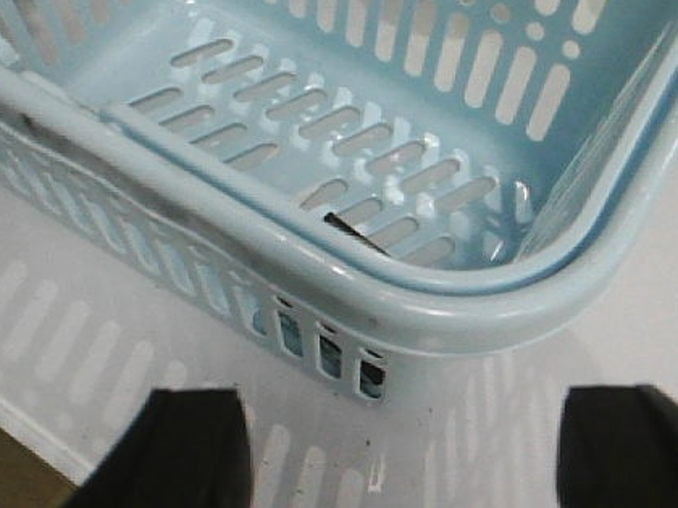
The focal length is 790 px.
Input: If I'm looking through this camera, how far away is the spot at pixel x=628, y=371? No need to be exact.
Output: 0.39 m, roughly.
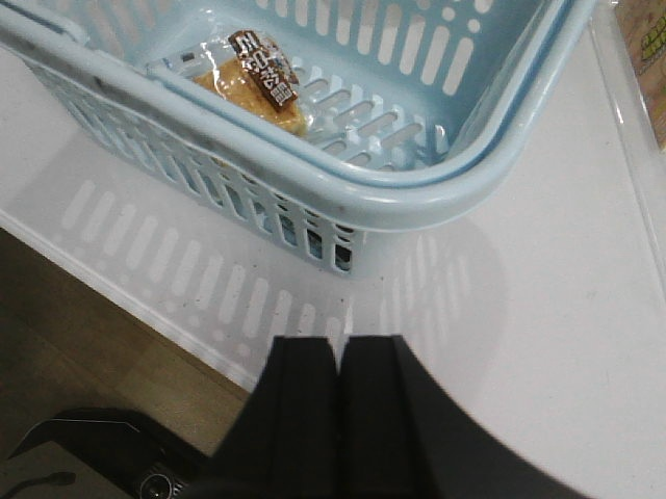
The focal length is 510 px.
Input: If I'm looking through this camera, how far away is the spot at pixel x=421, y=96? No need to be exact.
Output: 0.41 m, roughly.
